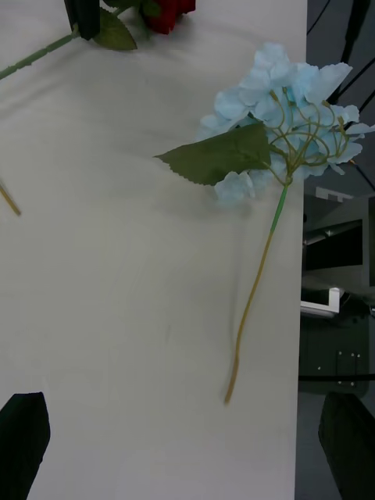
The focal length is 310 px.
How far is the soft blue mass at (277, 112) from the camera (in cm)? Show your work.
Actual size ~ 12.9 cm
Edges: (255, 54), (303, 179)
Size in pixels = sqrt((303 - 255)**2 + (179 - 54)**2) = 134 px
Distance from the camera = focal length * actual size / size in pixels = 310 * 12.9 / 134 = 29.8 cm
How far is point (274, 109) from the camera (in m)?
0.274
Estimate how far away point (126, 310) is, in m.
0.269
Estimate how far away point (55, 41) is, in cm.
31.5
